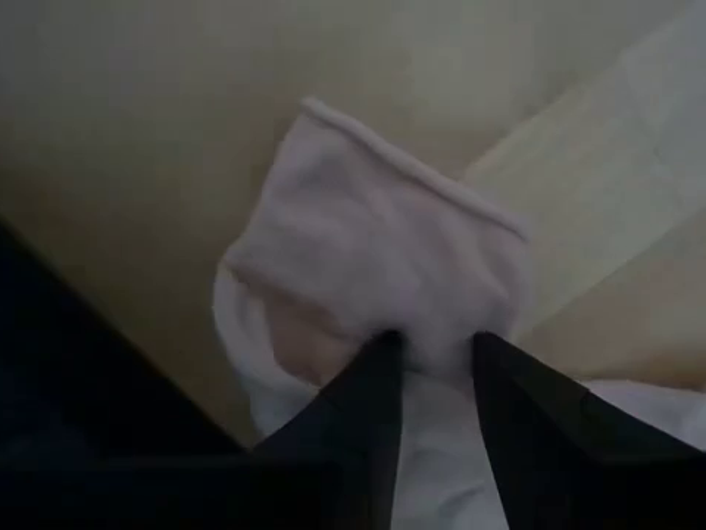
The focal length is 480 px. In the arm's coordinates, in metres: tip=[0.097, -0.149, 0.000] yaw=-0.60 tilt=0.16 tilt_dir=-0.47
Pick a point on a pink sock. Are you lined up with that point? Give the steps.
Pink sock: at (433, 354)
Spot straight below the gripper: (438, 353)
Offset right in the picture ≈ -0.001 m
Offset up in the picture ≈ 0.000 m
Picture right, in the arm's axes = (cos(yaw), sin(yaw)) = (cos(-0.60), sin(-0.60)) = (0.825, -0.565)
Picture up, in the arm's axes = (-sin(yaw), cos(yaw)) = (0.565, 0.825)
Move = offset right × picture right + offset up × picture up = -0.001 × (0.825, -0.565) + 0.000 × (0.565, 0.825) = (-0.001, 0.001) m
Target = tip + move = (0.097, -0.149) + (-0.001, 0.001) = (0.096, -0.148) m
Length of the move = √((-0.001)² + 0.001²) = 0.001 m
Lined up (within 0.02 m)? 0.001 < 0.02, so yes
